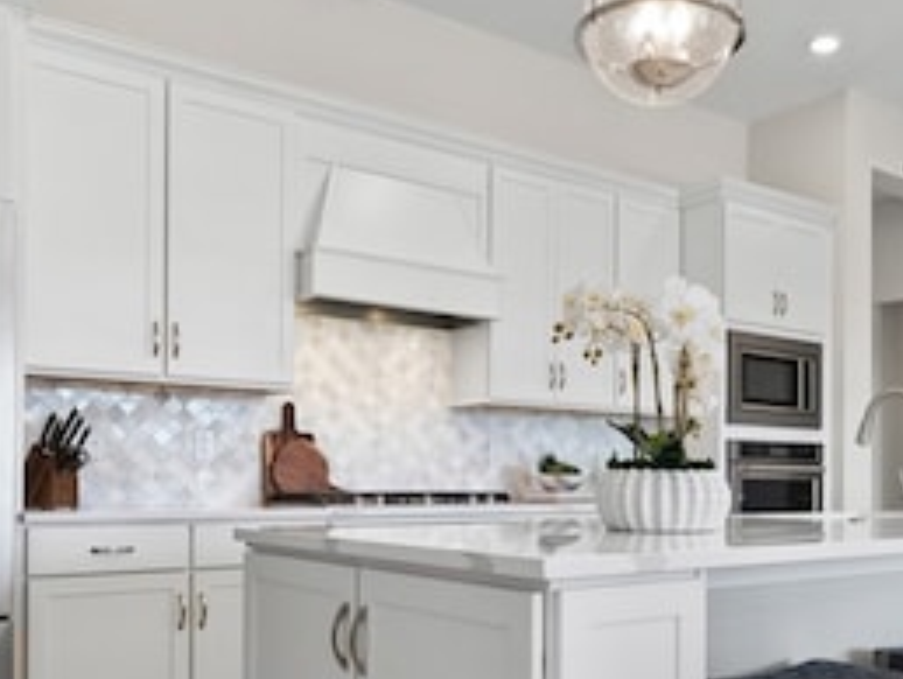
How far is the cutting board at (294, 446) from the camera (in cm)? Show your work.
Edge pixels: (289, 400), (289, 501)
Actual size: about 40.6 cm
Size in pixels = 501 - 400 = 101 px
Focal length: about 1000 px
Distance from the camera = focal length * actual size / size in pixels = 1000 * 40.6 / 101 = 402.0 cm
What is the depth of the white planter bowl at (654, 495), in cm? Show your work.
Edge pixels: (594, 499), (731, 500)
Actual size: about 26.1 cm
Size in pixels = sqrt((731 - 594)^2 + (500 - 499)^2) = 137 px
Distance from the camera = focal length * actual size / size in pixels = 1000 * 26.1 / 137 = 190.5 cm
